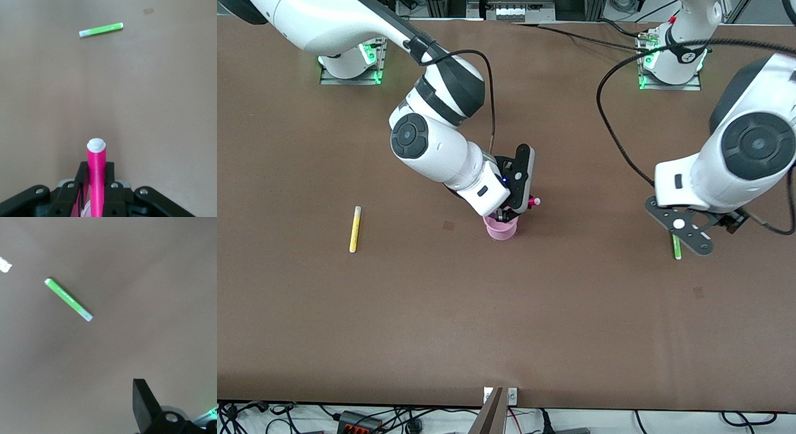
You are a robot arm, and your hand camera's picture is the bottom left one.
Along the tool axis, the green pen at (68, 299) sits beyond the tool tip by 35.4 centimeters.
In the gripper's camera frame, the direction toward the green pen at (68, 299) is up.
